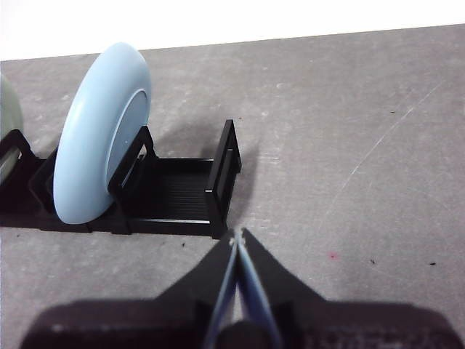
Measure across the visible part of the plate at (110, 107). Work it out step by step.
Real size ≈ 18.3 cm
Opposite edges: (62, 221), (136, 50)
Apparent size = √((136 − 62)² + (221 − 50)²) = 186 px
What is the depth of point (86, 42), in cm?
80.0
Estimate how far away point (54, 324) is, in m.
0.052
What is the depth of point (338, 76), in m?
0.564
